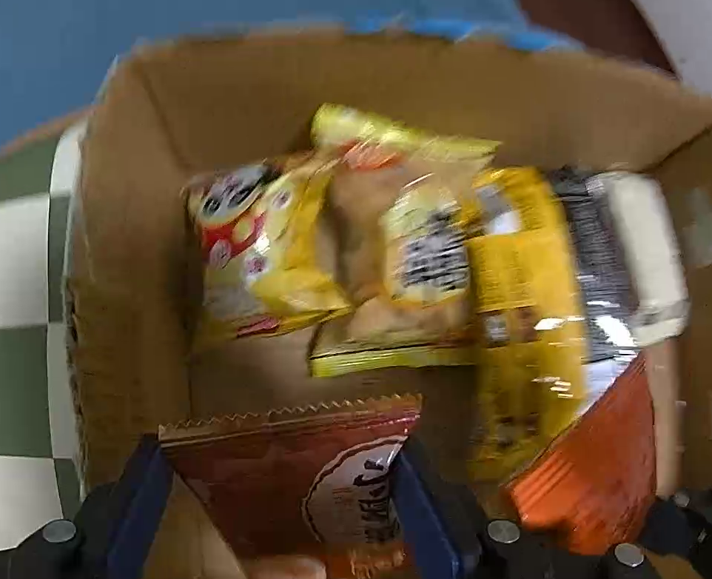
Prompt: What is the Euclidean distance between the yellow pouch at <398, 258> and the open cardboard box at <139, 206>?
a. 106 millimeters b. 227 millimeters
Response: a

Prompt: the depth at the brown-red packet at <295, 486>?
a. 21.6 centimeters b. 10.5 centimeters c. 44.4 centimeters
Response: b

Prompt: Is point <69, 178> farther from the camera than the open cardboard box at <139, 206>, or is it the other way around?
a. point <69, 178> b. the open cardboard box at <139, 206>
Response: a

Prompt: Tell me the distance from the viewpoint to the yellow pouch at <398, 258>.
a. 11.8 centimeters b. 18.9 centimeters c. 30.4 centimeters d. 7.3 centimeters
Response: b

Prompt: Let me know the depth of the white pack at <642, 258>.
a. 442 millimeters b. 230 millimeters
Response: b

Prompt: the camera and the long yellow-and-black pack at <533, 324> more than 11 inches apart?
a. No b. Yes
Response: a

